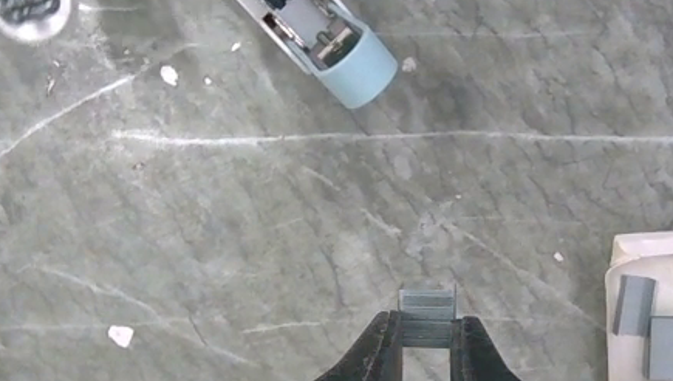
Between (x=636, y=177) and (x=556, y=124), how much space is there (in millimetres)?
40

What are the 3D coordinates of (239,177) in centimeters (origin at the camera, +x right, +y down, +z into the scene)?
(-3.8, -0.5, 28.2)

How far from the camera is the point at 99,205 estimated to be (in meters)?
0.29

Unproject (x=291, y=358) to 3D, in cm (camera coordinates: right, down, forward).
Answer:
(-1.8, 7.0, 28.1)

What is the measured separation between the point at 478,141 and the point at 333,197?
63mm

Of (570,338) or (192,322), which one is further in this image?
(192,322)

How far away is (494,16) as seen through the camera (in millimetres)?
268

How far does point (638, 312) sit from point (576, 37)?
0.12 meters

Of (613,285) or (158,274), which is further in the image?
(158,274)

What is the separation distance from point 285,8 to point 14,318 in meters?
0.17

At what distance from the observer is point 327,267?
278mm

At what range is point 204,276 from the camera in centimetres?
28.5

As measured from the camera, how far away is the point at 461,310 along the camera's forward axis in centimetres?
27.1

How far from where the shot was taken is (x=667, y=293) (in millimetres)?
256

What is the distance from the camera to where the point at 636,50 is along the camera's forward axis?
0.26 metres

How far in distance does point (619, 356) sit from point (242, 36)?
0.20m

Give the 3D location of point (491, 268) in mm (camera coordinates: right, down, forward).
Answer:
(64, 32, 269)

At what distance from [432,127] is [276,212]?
0.07m

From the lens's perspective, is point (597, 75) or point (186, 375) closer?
point (597, 75)

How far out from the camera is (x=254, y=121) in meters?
0.28

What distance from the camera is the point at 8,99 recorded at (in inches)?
11.57
